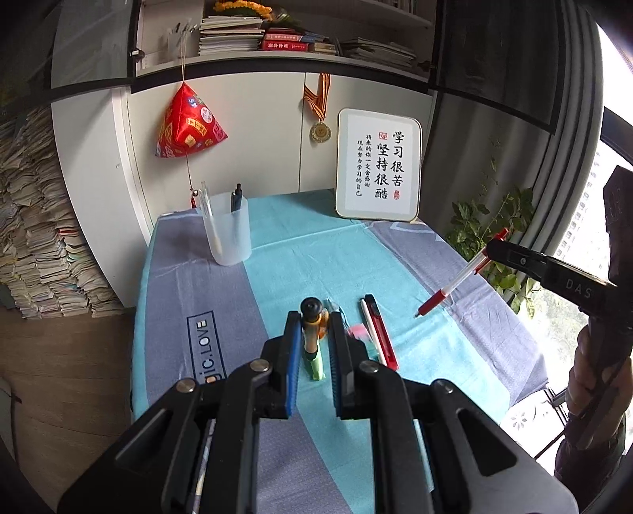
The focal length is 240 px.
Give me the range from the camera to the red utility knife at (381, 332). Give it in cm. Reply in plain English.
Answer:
The distance from the camera to the red utility knife at (381, 332) is 29.3 centimeters.
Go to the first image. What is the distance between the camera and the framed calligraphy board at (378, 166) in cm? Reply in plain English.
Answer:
The framed calligraphy board at (378, 166) sits 47.5 centimeters from the camera.
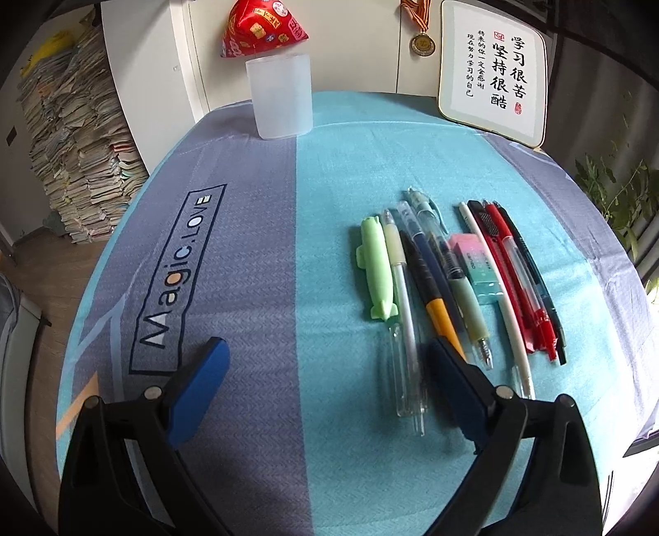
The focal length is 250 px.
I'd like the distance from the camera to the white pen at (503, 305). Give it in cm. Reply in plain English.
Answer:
The camera's distance to the white pen at (503, 305) comes out to 11.8 centimeters.
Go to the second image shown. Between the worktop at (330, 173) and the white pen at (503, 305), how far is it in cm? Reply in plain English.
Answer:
The actual distance between the white pen at (503, 305) and the worktop at (330, 173) is close to 16.4 centimeters.
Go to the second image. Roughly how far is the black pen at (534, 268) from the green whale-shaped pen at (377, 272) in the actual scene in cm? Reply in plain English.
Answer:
The actual distance between the black pen at (534, 268) and the green whale-shaped pen at (377, 272) is close to 11.3 centimeters.
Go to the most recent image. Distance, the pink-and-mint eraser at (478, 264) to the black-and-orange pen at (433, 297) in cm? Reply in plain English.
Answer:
The distance from the pink-and-mint eraser at (478, 264) to the black-and-orange pen at (433, 297) is 4.0 centimeters.
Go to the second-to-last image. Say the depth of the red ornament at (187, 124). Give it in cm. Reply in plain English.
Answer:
Along the camera's viewing axis, the red ornament at (187, 124) is 42.3 centimeters out.
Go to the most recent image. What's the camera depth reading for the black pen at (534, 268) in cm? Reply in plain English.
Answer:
The camera sees the black pen at (534, 268) at a depth of 12.9 centimeters.
